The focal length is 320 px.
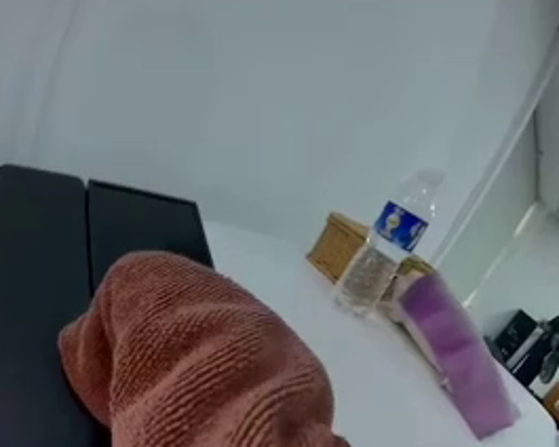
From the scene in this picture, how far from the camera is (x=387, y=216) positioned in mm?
399

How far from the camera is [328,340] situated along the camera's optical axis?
1.118ft

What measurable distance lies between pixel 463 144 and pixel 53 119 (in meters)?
1.407

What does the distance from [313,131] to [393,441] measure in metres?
0.656

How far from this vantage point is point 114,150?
1.617 feet

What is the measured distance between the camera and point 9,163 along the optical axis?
388 millimetres

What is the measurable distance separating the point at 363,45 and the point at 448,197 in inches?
39.51

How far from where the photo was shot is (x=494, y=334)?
3912 mm

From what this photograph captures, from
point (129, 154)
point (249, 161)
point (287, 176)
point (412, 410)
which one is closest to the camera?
point (412, 410)

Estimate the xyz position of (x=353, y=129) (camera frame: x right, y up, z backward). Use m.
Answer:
(0.188, 0.244, -0.831)

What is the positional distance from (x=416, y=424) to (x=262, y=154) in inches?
22.57

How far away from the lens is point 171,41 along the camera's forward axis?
477mm

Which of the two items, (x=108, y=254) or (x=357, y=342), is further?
(x=357, y=342)

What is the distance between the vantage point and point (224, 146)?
62.3 centimetres

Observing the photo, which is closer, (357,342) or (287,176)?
(357,342)

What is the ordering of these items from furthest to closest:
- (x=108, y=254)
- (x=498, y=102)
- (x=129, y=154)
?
(x=498, y=102) → (x=129, y=154) → (x=108, y=254)

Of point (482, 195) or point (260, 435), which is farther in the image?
point (482, 195)

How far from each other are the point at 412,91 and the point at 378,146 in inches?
7.43

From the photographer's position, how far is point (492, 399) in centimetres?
31.2

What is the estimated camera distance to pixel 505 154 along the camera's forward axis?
1.589m

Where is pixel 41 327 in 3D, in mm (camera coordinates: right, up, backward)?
(-87, -34, -92)

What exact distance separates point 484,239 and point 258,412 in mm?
3259

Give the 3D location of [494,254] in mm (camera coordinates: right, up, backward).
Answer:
(2566, -253, -3481)
